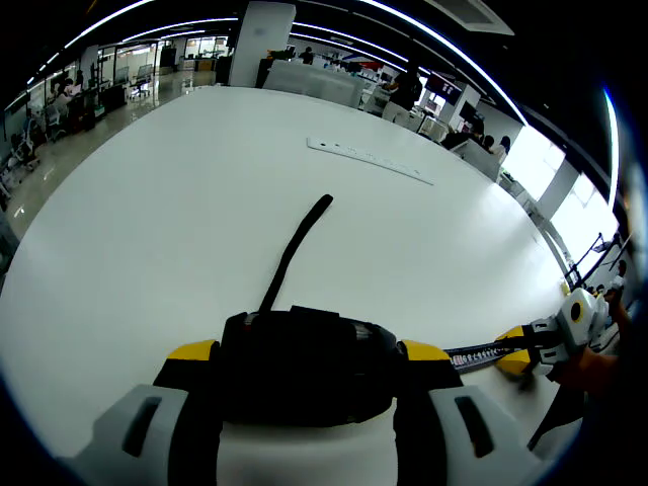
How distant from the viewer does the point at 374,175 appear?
354 mm

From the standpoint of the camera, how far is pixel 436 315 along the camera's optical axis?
0.630 feet

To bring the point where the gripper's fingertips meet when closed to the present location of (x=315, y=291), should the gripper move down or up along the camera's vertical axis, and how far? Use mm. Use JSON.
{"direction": "up", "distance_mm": 23}

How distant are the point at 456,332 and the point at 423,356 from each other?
5.88 inches

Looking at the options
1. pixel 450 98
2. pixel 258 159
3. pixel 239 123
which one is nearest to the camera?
pixel 258 159

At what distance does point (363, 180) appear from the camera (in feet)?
1.076

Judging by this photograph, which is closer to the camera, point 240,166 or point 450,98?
point 240,166

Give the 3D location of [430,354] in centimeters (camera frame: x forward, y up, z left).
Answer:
(8.3, -5.2, -5.6)

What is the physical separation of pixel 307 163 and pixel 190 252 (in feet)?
0.734

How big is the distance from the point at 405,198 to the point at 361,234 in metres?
0.151

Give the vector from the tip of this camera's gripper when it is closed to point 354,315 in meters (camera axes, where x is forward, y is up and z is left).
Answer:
(0.055, 0.002, -0.029)

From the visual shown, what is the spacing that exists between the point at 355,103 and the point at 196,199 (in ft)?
3.028

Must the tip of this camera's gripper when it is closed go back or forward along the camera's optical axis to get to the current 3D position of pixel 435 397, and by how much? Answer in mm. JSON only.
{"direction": "back", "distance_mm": 61}

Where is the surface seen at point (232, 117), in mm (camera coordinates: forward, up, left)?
(389, 294, 190)

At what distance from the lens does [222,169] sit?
9.89 inches

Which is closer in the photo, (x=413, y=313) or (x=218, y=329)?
(x=218, y=329)

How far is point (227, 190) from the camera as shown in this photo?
227mm

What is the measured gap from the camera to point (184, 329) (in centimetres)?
12.3

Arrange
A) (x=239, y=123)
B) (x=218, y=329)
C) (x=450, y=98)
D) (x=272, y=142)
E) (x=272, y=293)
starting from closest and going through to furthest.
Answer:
(x=218, y=329), (x=272, y=293), (x=272, y=142), (x=239, y=123), (x=450, y=98)

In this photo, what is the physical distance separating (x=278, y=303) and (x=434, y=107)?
383.3 centimetres

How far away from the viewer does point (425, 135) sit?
3003 mm

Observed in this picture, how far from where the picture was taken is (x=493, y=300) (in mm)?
237

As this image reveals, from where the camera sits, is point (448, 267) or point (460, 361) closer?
point (460, 361)

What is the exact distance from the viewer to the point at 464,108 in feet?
7.856

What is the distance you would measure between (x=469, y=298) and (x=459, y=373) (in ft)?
0.367

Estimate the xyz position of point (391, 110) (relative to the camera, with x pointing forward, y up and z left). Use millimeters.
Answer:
(2244, 1799, -983)

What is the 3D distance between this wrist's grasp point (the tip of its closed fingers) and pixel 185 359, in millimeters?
76
